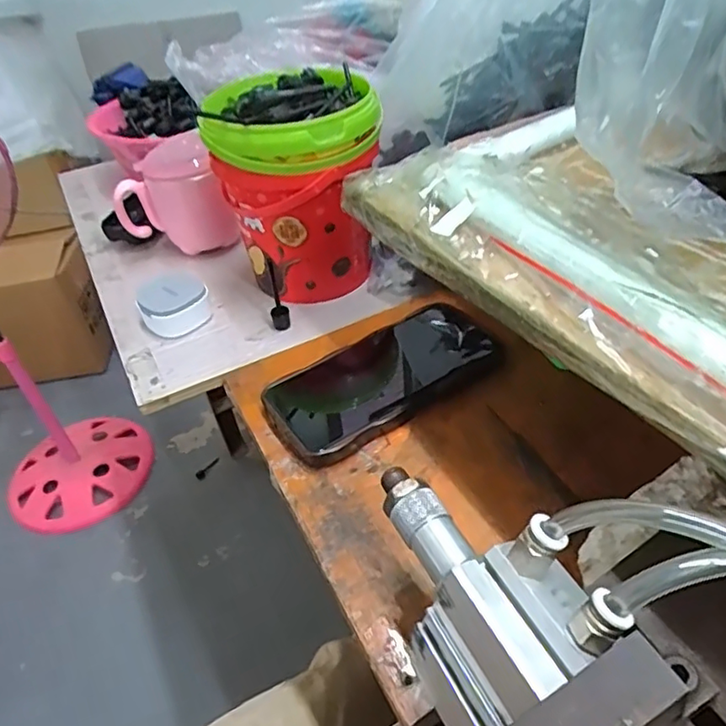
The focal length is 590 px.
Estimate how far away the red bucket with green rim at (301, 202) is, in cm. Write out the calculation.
Endpoints: (280, 74), (282, 300)
Actual span ≈ 18.6 cm
Span in pixels = √((282 - 280)² + (300 - 74)²) = 226 px
Depth = focal length · actual span / span in pixels = 590 · 18.6 / 226 = 48.6 cm
